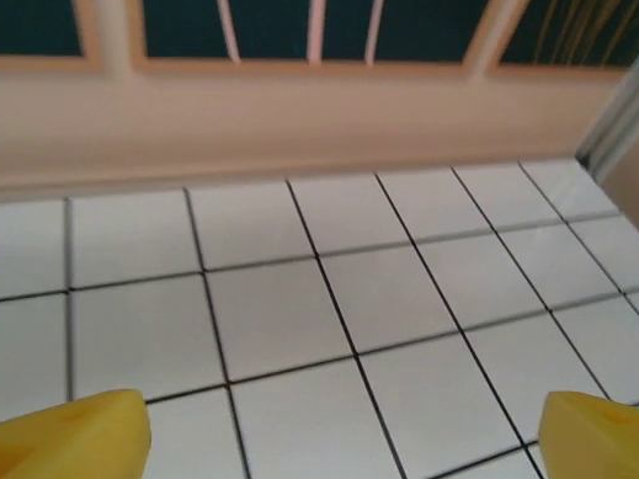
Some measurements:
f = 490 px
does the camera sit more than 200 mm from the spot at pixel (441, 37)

Yes

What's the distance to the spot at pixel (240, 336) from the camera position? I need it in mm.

Roughly 373 mm.

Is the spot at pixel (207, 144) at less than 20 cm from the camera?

No

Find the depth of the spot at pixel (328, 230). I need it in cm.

46.2 cm, roughly.

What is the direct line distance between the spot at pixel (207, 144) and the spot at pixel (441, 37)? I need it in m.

I get 0.248 m.

